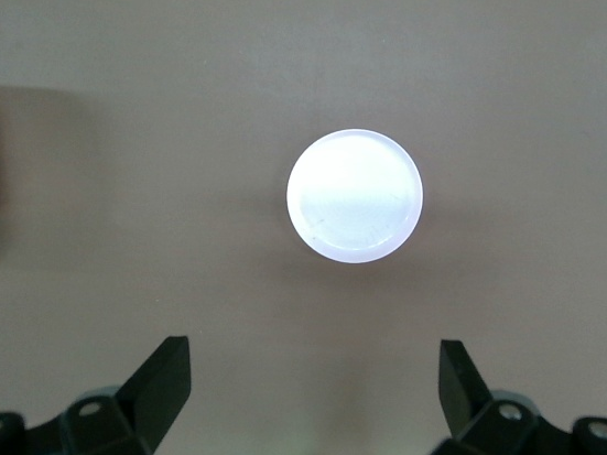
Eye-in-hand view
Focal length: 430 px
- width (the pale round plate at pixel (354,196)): 185mm.
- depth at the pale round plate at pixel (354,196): 598mm.
